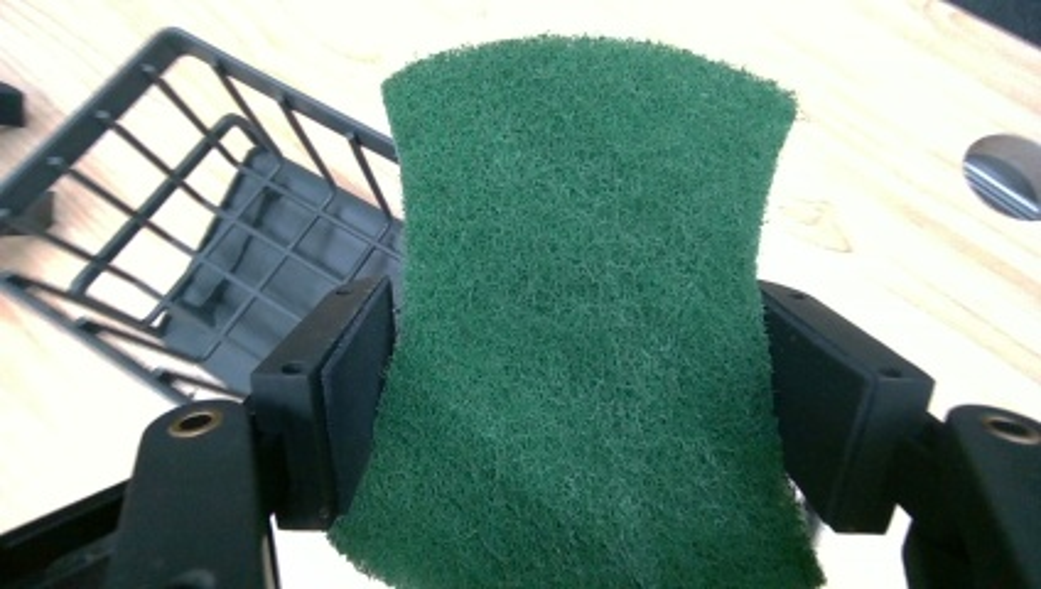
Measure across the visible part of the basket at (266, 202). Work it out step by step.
True span ≈ 9.0 cm
Edge pixels: (115, 361), (292, 90)
Span in pixels = sqrt((292 - 115)^2 + (361 - 90)^2) = 324 px
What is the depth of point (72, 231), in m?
0.264
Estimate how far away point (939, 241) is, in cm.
25.1
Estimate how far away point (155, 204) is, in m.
0.194
